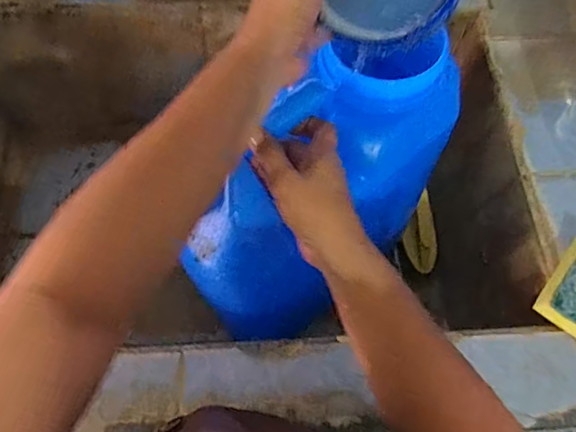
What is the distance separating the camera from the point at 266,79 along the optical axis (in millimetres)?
337

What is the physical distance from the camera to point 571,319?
49.0 centimetres

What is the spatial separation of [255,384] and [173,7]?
0.48m

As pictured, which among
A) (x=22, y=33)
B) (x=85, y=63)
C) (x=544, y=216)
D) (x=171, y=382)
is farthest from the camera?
(x=85, y=63)

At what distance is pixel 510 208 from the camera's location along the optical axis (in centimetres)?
59.3

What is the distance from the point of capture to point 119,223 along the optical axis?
0.29 metres

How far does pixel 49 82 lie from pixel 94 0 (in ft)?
0.57

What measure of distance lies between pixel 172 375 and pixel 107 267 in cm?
21.2

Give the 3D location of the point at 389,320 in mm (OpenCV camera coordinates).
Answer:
(68, 70, 338)

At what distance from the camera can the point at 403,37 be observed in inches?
14.26

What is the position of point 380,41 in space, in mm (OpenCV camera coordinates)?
(71, -135, 365)

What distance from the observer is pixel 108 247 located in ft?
0.94

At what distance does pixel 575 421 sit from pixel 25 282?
487 mm

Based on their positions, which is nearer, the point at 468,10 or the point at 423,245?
the point at 468,10

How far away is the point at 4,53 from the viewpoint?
2.148 ft

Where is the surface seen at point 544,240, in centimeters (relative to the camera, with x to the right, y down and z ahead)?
(28.1, 2.5, 54.5)

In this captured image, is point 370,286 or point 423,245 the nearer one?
point 370,286

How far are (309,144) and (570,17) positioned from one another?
0.51 metres

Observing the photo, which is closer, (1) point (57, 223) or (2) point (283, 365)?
(1) point (57, 223)

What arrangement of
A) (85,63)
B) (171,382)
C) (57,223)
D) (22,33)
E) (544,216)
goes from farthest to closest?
(85,63) > (22,33) > (544,216) > (171,382) > (57,223)

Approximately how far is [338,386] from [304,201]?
202mm

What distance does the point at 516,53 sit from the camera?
0.63 meters

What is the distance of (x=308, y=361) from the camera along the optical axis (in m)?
0.47
